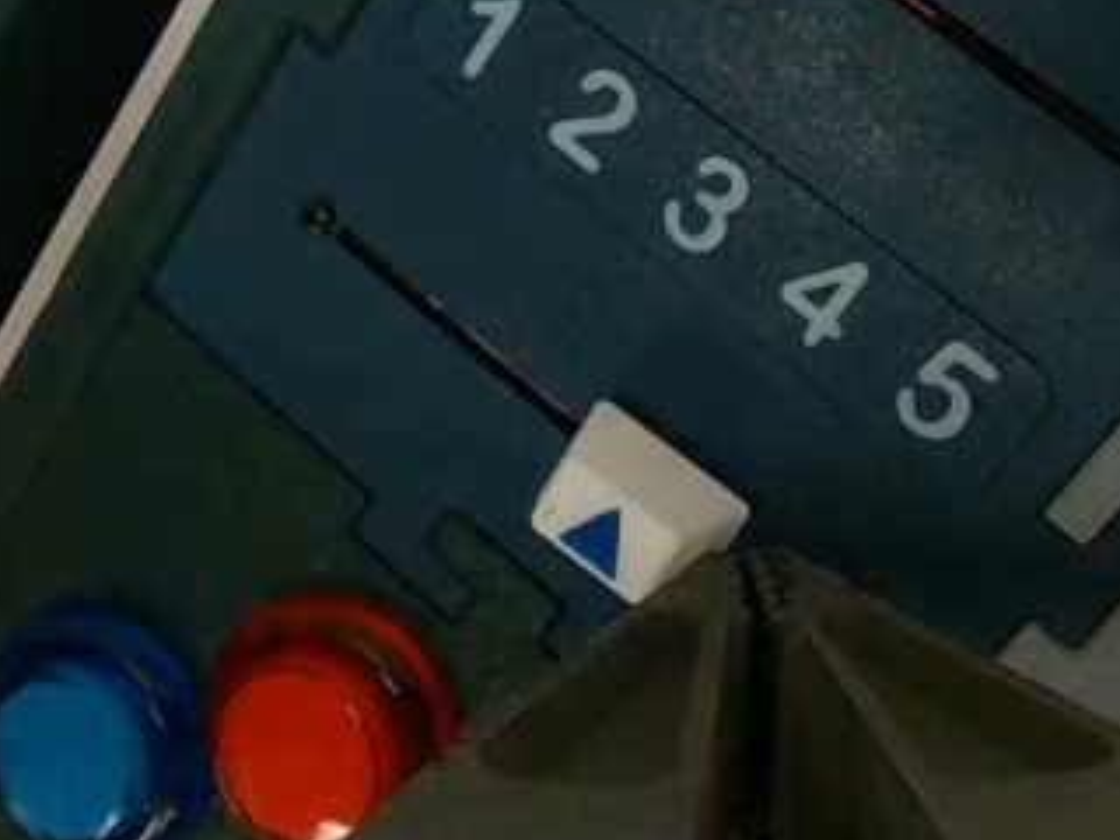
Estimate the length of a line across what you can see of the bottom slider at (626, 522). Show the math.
True size ≈ 1.5 cm
Endpoints: (590, 571), (679, 453)
Size in pixels = √((679 − 590)² + (571 − 453)²) = 148 px
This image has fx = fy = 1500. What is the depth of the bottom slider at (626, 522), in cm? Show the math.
Depth = focal length × true size / size in pixels = 1500 × 1.5 / 148 = 15.2 cm
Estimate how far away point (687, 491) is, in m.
0.147
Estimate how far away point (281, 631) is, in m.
0.171
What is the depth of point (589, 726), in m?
0.097
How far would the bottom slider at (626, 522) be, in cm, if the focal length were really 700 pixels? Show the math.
Depth = focal length × true size / size in pixels = 700 × 1.5 / 148 = 7.1 cm
